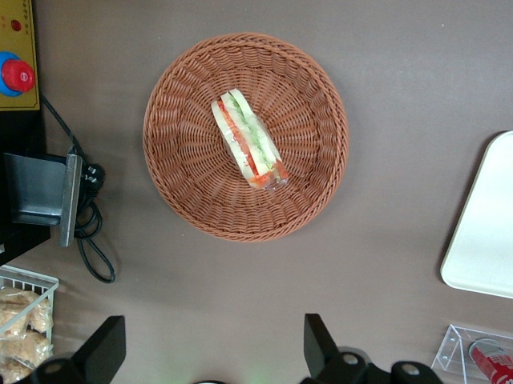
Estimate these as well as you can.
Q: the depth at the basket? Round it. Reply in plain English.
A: The camera is 19 inches from the basket.
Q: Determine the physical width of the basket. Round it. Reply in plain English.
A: Probably around 11 inches.
